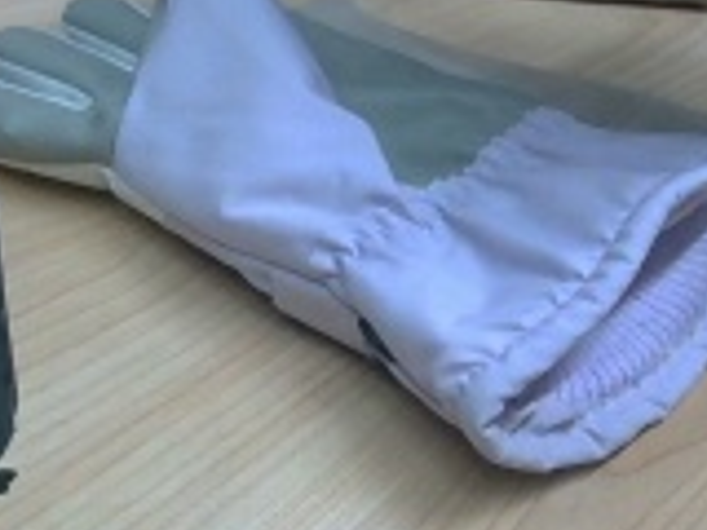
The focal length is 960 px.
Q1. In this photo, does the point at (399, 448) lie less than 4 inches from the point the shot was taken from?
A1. no

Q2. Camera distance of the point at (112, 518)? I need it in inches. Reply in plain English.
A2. Close to 6.9 inches.

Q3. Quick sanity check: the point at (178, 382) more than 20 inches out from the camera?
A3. no

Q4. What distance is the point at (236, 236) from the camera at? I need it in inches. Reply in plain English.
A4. The camera is 8.6 inches from the point at (236, 236).

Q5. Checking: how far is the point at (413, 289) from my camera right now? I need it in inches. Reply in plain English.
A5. Roughly 7.4 inches from the viewpoint.

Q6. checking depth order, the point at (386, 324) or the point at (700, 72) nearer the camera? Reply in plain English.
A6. The closer one is the point at (386, 324).

